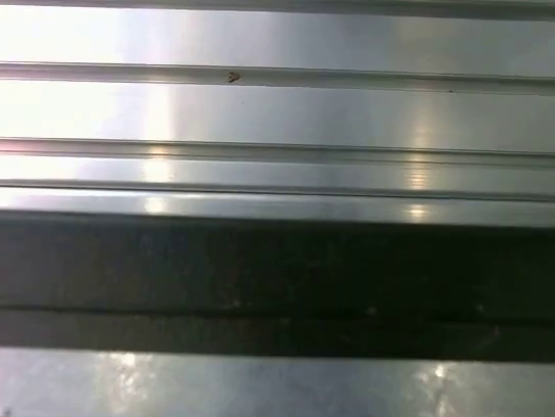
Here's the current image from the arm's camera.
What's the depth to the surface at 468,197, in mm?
220 millimetres
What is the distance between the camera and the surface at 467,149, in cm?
21.9 centimetres
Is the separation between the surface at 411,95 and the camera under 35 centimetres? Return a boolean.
true
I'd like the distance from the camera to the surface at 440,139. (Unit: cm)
21.8 centimetres
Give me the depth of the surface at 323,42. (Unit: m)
0.214 metres
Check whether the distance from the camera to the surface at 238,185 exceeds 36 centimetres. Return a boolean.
false
